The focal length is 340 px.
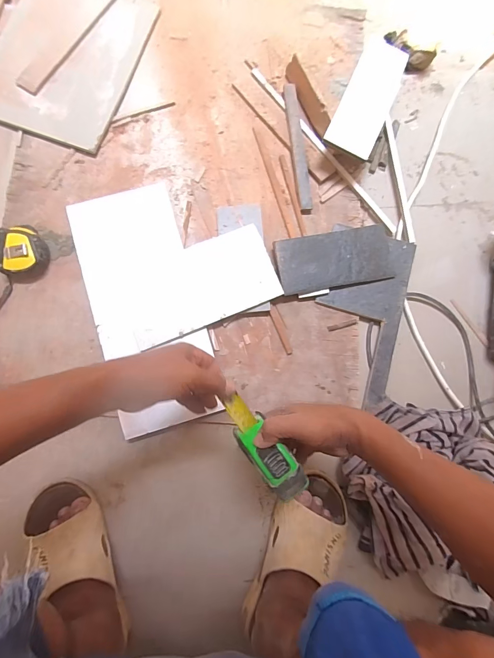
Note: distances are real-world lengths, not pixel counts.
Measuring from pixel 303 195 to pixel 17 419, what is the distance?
533mm

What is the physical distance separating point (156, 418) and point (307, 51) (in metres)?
0.669

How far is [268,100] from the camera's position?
0.624 metres

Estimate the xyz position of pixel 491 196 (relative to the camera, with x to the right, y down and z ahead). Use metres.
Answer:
(0.464, -0.251, 0.648)

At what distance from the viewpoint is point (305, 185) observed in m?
0.601

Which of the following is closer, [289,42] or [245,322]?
[245,322]

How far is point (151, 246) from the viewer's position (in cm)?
57.2

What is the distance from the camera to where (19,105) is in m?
0.589

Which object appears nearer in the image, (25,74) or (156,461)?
(156,461)

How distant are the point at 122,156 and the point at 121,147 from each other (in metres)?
0.017

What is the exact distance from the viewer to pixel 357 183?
0.631 metres

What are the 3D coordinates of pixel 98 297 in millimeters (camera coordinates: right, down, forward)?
(-242, -51, 554)

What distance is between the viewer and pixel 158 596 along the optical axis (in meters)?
0.512

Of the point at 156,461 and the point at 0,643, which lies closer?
the point at 0,643

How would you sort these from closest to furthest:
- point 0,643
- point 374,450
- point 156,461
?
point 0,643 < point 374,450 < point 156,461

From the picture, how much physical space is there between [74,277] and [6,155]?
25.2 centimetres

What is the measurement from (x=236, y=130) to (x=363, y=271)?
0.342 meters

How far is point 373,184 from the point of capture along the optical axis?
25.26 inches

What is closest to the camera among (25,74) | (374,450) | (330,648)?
(330,648)

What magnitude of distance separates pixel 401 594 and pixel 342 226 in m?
0.623

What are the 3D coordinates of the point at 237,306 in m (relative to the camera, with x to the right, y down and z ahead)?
(-0.016, -0.037, 0.562)

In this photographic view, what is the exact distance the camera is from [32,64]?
1.964 feet

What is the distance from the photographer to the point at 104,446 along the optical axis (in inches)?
21.33
